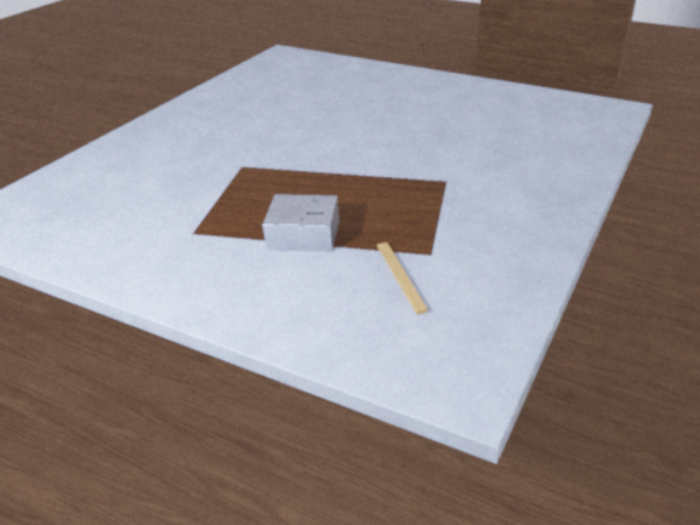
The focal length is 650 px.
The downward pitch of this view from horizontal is 36°.
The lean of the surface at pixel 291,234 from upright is 0°.
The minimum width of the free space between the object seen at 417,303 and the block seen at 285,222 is 7 centimetres.
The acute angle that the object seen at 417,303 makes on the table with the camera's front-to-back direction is 14°.
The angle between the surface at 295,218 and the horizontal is 1°.
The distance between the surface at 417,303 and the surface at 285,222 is 25 centimetres.
